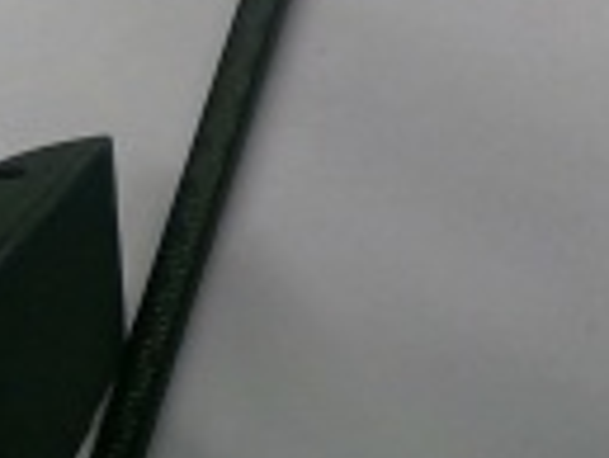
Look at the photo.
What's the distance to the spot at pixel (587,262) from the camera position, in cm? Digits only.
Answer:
11.0
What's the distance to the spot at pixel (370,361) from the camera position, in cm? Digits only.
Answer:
11.0
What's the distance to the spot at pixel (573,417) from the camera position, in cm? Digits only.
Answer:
10.6
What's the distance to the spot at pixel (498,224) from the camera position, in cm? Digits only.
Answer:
11.3
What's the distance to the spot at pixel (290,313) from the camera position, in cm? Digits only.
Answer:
11.2
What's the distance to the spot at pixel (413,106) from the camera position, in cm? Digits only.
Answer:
11.7
